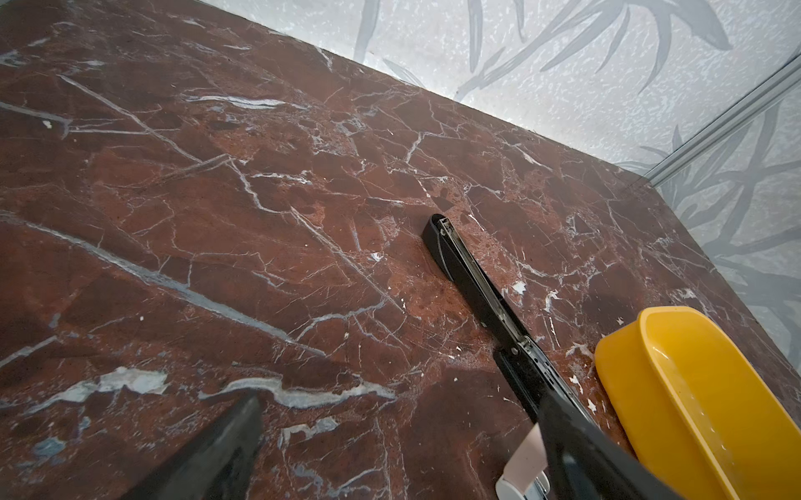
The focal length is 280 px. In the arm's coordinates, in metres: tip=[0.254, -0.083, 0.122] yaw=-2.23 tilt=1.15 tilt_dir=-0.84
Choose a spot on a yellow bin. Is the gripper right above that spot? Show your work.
Yellow bin: at (713, 434)
Where the gripper would land: (328, 444)
Offset right in the image ≈ 0.430 m
Offset up in the image ≈ 0.015 m
Image right, in the arm's axes = (cos(yaw), sin(yaw)) = (cos(-2.23), sin(-2.23)) = (-0.612, -0.790)
Image up, in the arm's axes = (-sin(yaw), cos(yaw)) = (0.790, -0.612)
Move = offset right × image right + offset up × image up = 0.430 × (-0.612, -0.790) + 0.015 × (0.790, -0.612) = (-0.251, -0.349) m
Target = tip + move = (0.254, -0.083) + (-0.251, -0.349) = (0.003, -0.432) m
Length of the move = √((-0.251)² + (-0.349)²) = 0.430 m
Lined up (within 0.02 m)? 0.430 ≥ 0.02, so no
